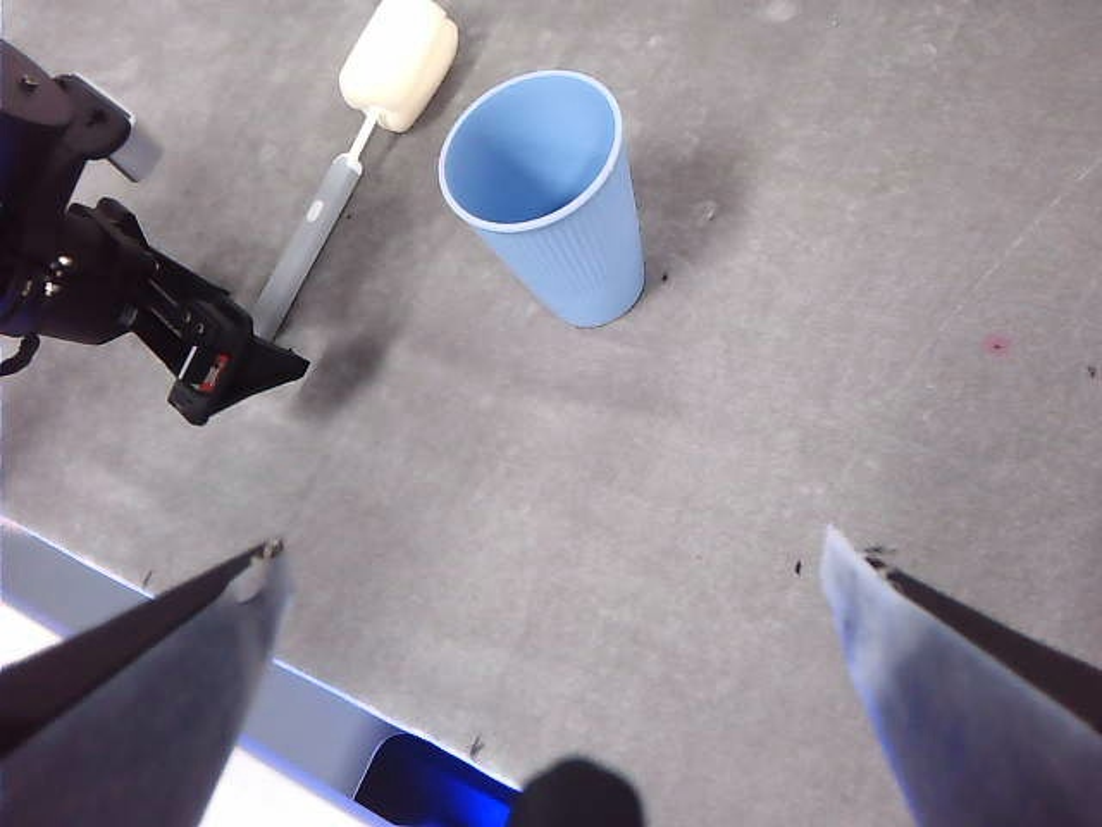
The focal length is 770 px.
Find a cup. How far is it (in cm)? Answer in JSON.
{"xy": [551, 190], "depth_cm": 40.3}
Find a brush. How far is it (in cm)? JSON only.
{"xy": [321, 214], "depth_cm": 48.8}
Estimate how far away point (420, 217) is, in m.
0.477
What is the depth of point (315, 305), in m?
0.476
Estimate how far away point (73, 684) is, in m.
0.071
